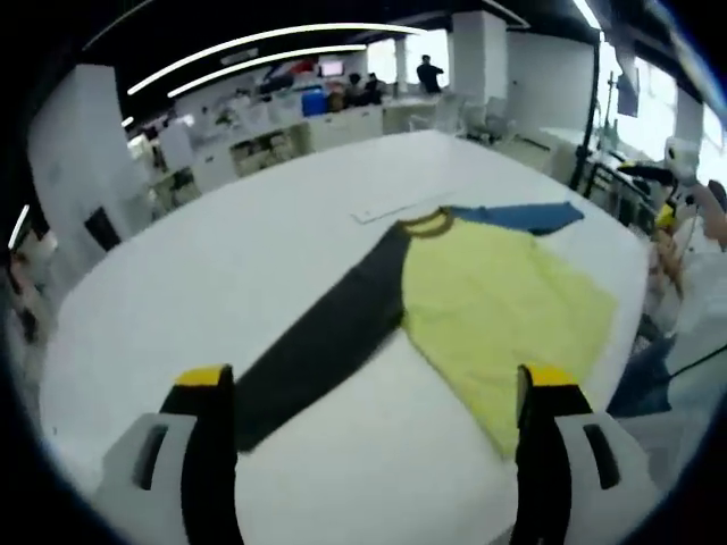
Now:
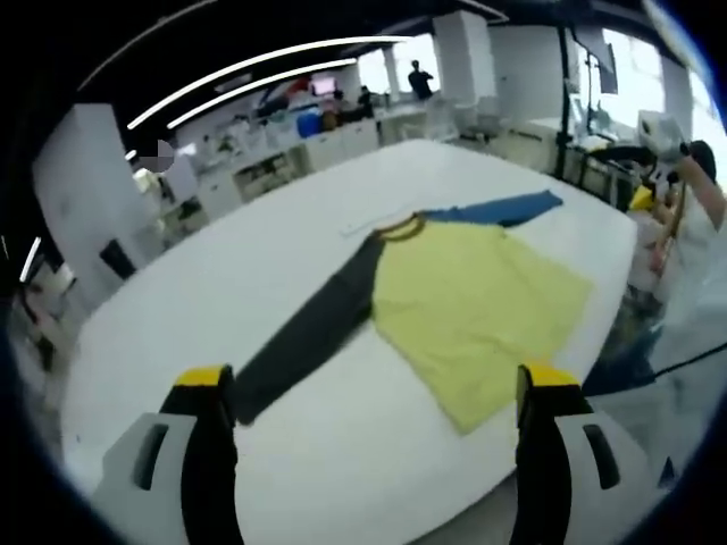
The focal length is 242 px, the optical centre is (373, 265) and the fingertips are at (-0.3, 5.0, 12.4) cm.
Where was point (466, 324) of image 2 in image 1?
[502, 336]
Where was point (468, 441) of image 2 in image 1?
[510, 466]
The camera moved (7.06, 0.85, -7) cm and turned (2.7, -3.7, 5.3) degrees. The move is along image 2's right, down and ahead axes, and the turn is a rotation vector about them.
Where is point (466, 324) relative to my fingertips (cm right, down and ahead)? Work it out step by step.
Same point in image 1: (502, 336)
Lens distortion: too large to triangulate
Estimated depth ≈ 34.0 cm
Right of the camera ≈ 14.1 cm
Down from the camera ≈ 8.9 cm
From the fingertips = (right, down, depth) - fingertips = (14.1, 8.9, 34.0) - (-0.3, 5.0, 12.4) = (14.4, 3.9, 21.6) cm
If I closed now, would that point be between the fingertips? no
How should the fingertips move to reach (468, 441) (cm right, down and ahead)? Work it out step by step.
Same point in image 1: (510, 466)
Lens distortion: too large to triangulate
Estimated depth ≈ 21.4 cm
Right of the camera ≈ 11.3 cm
Down from the camera ≈ 20.9 cm
From the fingertips = (right, down, depth) - fingertips = (11.3, 20.9, 21.4) - (-0.3, 5.0, 12.4) = (11.6, 15.9, 9.0) cm
If I closed now, would that point be between the fingertips? no
